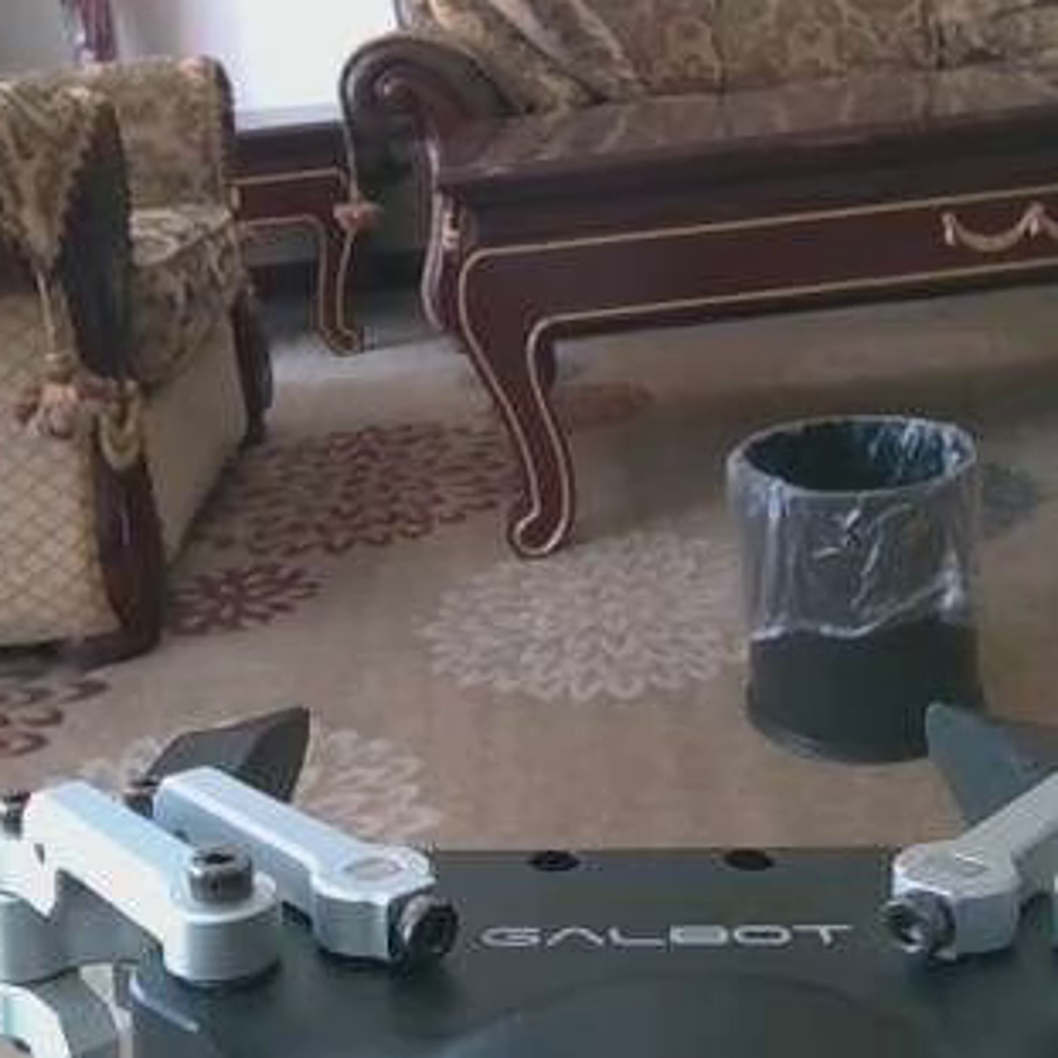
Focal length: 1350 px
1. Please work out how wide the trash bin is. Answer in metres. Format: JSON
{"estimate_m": 0.196}
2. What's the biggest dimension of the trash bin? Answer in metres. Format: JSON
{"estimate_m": 0.334}
